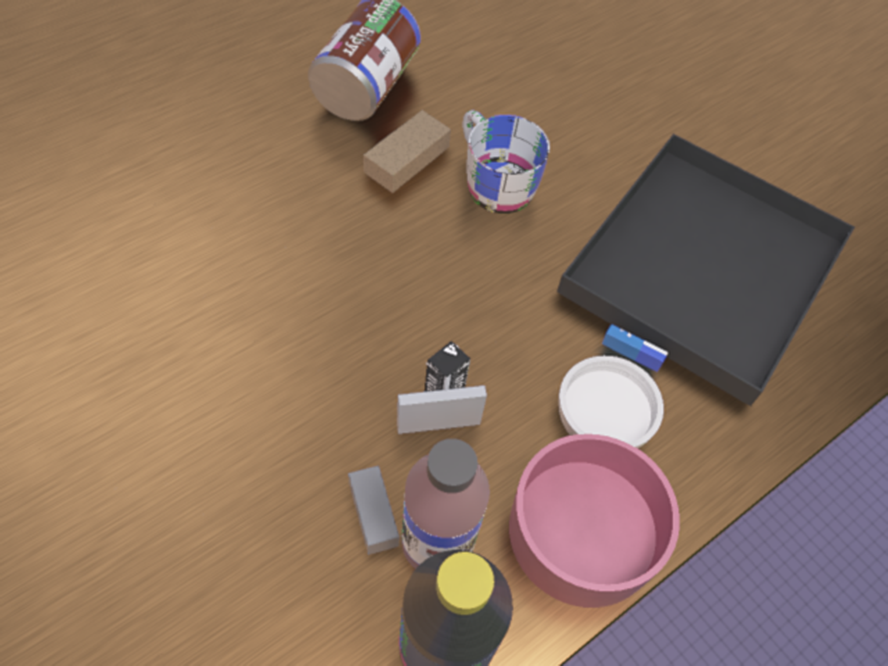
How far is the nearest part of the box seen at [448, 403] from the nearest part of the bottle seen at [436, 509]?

6 cm

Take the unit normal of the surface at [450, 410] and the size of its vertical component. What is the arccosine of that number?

90 deg

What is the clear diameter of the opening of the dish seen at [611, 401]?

7 cm

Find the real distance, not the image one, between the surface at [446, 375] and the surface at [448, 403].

2 cm

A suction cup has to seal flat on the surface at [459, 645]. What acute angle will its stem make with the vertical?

59 deg

